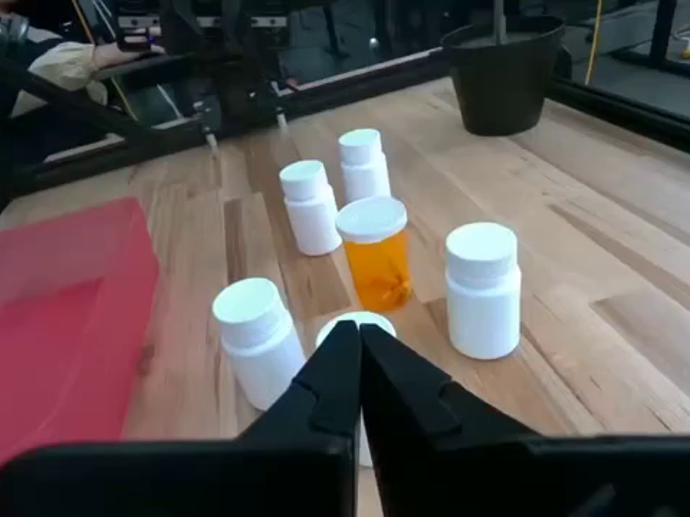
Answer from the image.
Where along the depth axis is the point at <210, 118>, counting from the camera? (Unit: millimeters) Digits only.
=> 680
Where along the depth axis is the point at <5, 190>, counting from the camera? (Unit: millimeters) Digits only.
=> 651
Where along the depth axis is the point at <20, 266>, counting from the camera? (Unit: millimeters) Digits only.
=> 404
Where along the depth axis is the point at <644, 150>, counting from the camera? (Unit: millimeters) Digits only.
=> 431
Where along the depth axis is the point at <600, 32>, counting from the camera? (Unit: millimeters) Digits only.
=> 3485
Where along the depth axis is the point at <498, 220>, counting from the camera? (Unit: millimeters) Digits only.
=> 383
